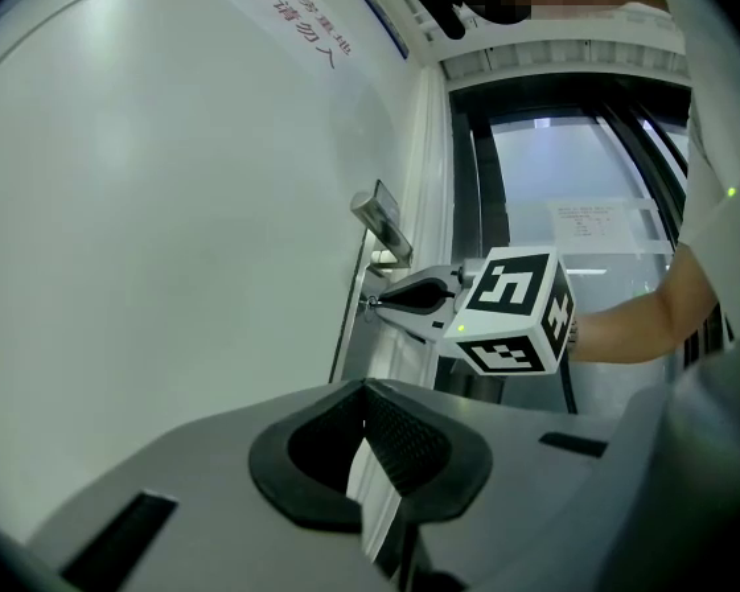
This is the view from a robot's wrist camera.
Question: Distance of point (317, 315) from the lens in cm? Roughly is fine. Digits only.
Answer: 21

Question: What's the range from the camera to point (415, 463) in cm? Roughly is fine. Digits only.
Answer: 7

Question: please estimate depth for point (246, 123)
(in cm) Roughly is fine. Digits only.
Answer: 12

